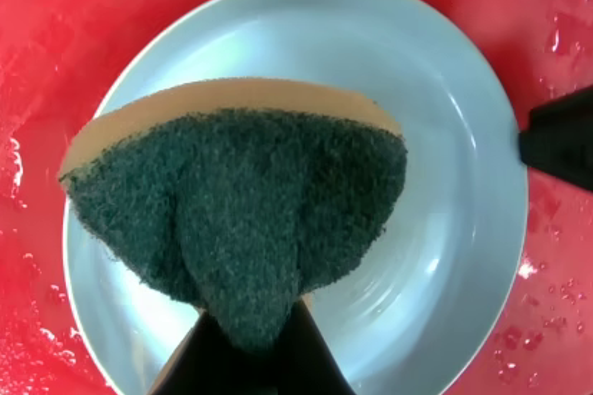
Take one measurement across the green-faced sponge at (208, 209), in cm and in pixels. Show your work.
True size ~ 4.6 cm
Edge pixels: (142, 280), (324, 87)
Size in pixels = sqrt((324 - 142)**2 + (280 - 87)**2) = 265 px
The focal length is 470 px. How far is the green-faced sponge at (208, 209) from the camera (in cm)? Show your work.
Distance = focal length * true size / size in pixels = 470 * 4.6 / 265 = 8.2 cm
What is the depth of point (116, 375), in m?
0.16
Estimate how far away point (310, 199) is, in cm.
7.7
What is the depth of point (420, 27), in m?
0.18
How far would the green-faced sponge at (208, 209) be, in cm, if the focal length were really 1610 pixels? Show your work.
Distance = focal length * true size / size in pixels = 1610 * 4.6 / 265 = 27.9 cm
